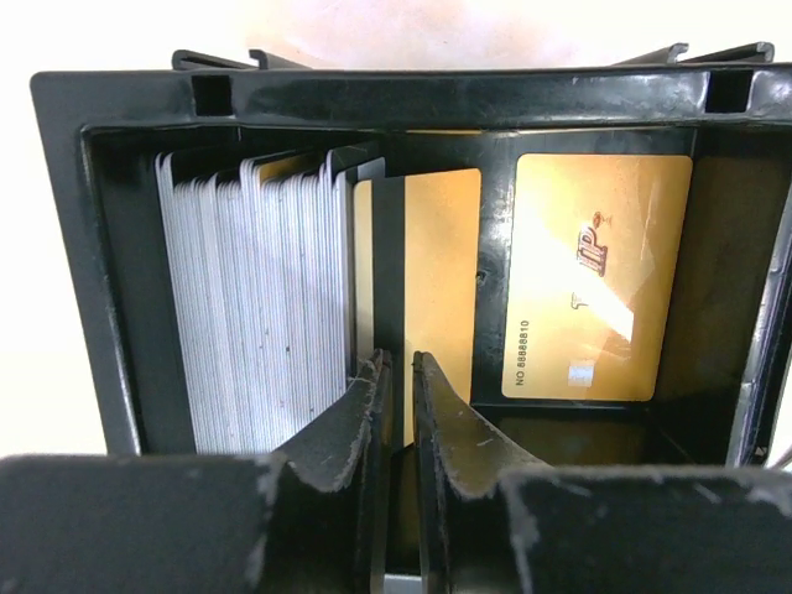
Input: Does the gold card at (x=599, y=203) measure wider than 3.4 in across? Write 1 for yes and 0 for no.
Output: 0
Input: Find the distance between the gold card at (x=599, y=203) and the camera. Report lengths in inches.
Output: 6.6 in
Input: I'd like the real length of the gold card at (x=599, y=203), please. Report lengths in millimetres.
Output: 83 mm
